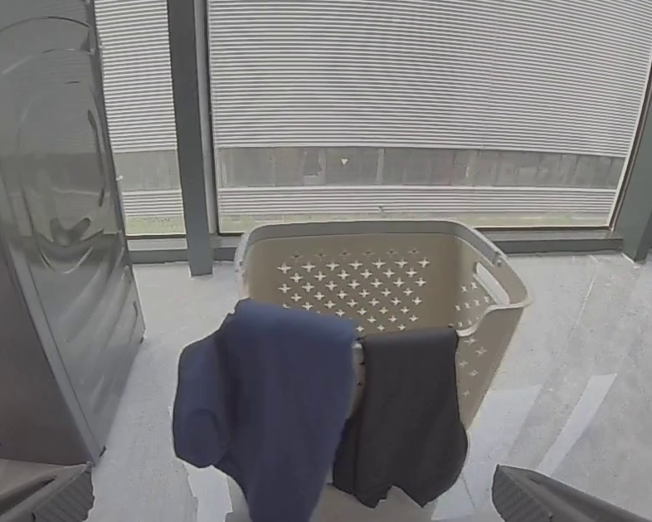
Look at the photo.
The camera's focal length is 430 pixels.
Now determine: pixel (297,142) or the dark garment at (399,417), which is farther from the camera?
pixel (297,142)
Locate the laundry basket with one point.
(389,236)
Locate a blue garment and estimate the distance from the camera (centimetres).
(272,406), 46.4 centimetres
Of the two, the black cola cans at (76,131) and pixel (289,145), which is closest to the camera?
Not visible
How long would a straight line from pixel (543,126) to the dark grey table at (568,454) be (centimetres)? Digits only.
No dark grey table visible
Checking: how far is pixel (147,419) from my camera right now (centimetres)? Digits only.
74.2
